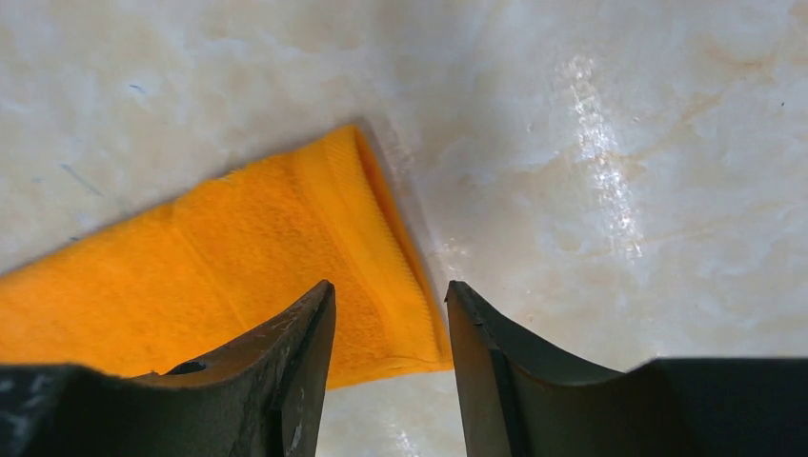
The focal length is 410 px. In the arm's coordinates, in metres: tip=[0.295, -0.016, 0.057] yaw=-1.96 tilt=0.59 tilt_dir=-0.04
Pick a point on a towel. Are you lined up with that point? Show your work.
Towel: at (152, 290)
Going straight down, the gripper lands at: (416, 247)
Error right in the image ≈ -0.143 m
Error up in the image ≈ -0.035 m
Image right, in the arm's axes = (cos(yaw), sin(yaw)) = (cos(-1.96), sin(-1.96)) = (-0.379, -0.925)
Image up, in the arm's axes = (-sin(yaw), cos(yaw)) = (0.925, -0.379)
Move = error right × image right + error up × image up = -0.143 × (-0.379, -0.925) + (-0.035) × (0.925, -0.379) = (0.022, 0.146) m
Goal = tip + move = (0.295, -0.016) + (0.022, 0.146) = (0.317, 0.130) m
Distance to move = √(0.022² + 0.146²) = 0.148 m
Lined up (within 0.02 m)? 0.148 ≥ 0.02, so no
